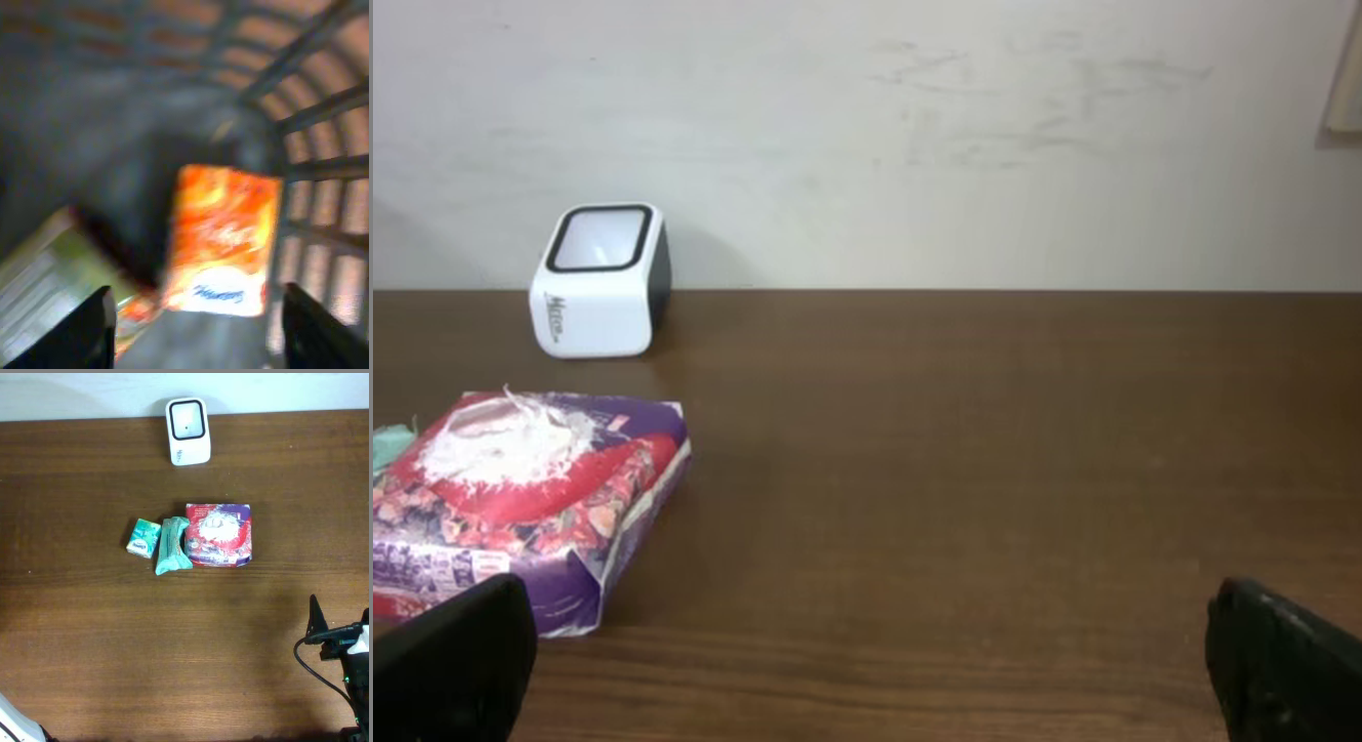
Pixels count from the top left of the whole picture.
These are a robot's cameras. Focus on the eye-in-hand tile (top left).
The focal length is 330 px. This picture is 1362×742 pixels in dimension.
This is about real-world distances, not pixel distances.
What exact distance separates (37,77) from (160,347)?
0.549 ft

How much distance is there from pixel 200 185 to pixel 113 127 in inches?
2.39

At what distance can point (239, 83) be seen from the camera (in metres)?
0.174

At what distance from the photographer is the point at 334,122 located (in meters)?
0.143

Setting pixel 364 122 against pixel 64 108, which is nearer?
pixel 364 122

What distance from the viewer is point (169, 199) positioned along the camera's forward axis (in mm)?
194

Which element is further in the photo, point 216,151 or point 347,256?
point 216,151

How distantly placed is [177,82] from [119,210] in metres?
0.079

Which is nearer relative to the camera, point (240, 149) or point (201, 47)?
point (201, 47)

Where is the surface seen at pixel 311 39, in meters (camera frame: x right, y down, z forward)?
(0.047, -0.054, 0.120)

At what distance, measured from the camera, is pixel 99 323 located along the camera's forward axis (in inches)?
3.00

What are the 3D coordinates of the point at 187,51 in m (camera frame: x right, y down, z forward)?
(0.002, -0.061, 0.154)

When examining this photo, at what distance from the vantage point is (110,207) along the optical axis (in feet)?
0.626

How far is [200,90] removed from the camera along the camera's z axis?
0.615ft

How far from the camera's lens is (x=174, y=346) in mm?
196

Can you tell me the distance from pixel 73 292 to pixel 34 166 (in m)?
0.090

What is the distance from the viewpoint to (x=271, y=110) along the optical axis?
0.180 meters
